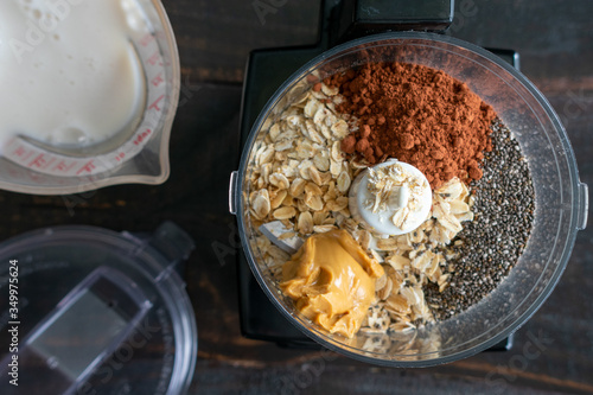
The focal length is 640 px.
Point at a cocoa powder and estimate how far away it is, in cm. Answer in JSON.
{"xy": [415, 119], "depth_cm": 32.9}
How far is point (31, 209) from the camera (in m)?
0.418
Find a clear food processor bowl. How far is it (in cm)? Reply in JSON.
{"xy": [543, 171], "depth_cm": 35.5}
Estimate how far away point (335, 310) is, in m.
0.330
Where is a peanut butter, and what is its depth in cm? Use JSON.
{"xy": [332, 281], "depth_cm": 32.5}
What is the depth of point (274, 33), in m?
0.420
